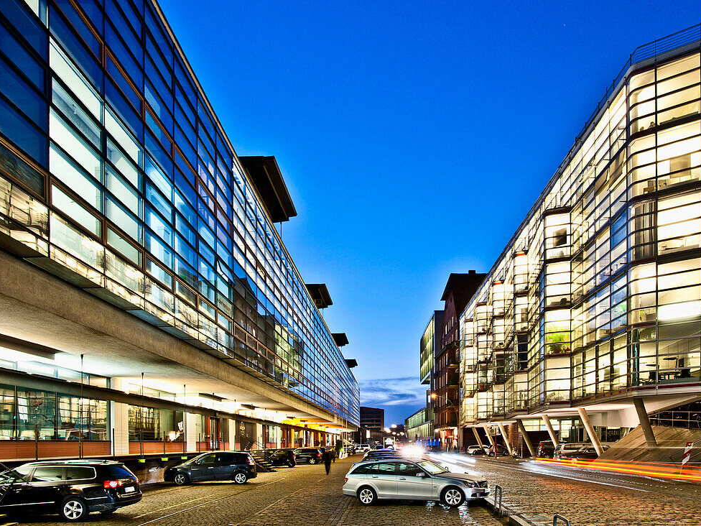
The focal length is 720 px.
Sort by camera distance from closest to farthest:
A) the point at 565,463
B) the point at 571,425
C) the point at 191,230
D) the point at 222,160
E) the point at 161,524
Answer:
the point at 161,524 → the point at 191,230 → the point at 222,160 → the point at 565,463 → the point at 571,425

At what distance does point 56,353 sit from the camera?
24566mm

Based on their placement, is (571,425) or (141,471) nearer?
(141,471)

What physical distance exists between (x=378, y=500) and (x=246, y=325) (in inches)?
1001

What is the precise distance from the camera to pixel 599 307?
1749 inches

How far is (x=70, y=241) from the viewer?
62.8ft

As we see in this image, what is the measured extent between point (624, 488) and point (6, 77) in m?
22.6

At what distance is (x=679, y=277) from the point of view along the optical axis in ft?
119

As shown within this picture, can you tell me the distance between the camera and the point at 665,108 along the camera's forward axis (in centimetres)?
3763

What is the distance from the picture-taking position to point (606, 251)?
42.9 metres

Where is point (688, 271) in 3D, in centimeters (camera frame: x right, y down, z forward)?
(1717, 46, 3616)

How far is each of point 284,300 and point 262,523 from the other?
47401mm

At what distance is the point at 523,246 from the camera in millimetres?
66264

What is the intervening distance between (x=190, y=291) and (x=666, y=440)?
27947 mm

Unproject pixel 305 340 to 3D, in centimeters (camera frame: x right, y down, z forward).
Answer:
(-477, 820, 7599)

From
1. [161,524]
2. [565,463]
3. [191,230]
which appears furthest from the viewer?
[565,463]

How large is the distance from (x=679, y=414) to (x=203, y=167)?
3819 centimetres

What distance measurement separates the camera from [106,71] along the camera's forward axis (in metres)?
23.2

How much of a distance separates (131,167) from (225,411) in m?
29.4

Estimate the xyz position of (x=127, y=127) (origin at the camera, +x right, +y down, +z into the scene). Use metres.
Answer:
(-7.73, -4.69, 24.87)

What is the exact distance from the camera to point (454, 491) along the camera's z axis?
63.9 feet

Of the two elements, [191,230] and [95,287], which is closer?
[95,287]

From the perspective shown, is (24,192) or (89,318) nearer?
(24,192)
